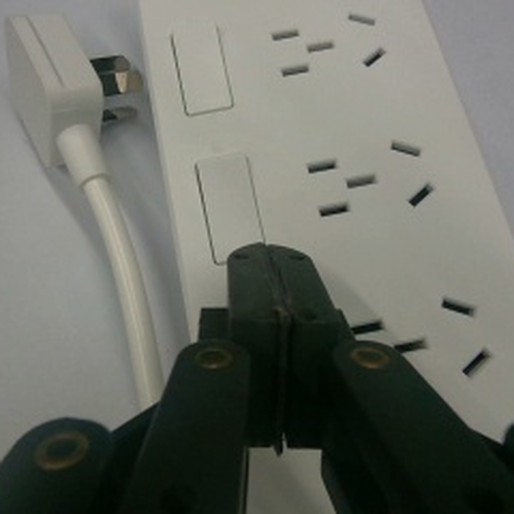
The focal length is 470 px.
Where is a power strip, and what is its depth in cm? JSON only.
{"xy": [324, 161], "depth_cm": 12.5}
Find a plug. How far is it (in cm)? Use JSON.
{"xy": [63, 84], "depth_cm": 12.4}
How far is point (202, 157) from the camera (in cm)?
12.7
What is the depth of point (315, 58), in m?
0.133
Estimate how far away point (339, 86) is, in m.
0.130
